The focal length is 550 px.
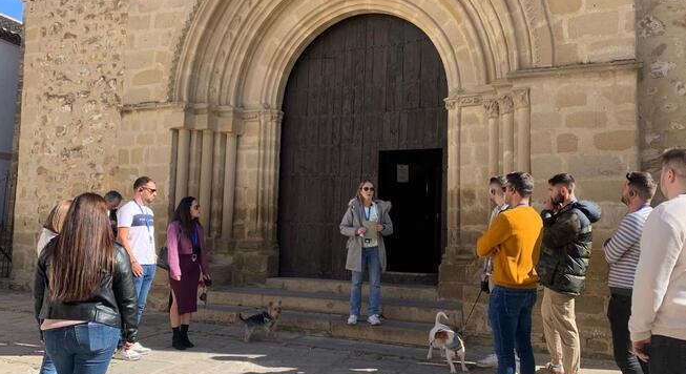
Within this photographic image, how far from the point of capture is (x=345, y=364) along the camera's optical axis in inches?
186

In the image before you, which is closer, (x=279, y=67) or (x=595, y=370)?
(x=595, y=370)

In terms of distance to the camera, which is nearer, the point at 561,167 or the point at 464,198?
the point at 561,167

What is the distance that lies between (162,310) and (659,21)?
6650 mm

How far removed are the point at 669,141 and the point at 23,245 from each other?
353 inches

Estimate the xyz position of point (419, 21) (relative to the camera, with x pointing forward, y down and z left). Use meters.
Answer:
(6.79, -2.07, -0.96)

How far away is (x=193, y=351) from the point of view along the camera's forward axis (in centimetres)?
519

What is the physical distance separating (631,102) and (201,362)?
14.7 ft

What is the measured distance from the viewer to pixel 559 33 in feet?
17.5

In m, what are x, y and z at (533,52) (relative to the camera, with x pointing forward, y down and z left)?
(5.42, -1.36, -1.92)

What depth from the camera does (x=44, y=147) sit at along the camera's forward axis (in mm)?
8656

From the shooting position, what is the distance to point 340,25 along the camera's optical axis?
767cm

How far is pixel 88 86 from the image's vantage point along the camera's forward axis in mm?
8339

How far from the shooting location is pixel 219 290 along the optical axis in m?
7.09

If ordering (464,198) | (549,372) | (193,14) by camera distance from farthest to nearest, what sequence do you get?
(193,14), (464,198), (549,372)

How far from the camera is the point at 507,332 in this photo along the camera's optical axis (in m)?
3.27

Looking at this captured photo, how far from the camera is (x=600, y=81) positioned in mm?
5057

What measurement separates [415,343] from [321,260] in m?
2.40

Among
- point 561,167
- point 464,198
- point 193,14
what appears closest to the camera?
point 561,167

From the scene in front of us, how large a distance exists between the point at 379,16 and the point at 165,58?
3.00 metres

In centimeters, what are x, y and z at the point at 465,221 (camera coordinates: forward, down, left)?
(613, 38, -139)

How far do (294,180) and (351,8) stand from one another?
96.9 inches

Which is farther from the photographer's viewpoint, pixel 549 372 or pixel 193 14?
pixel 193 14
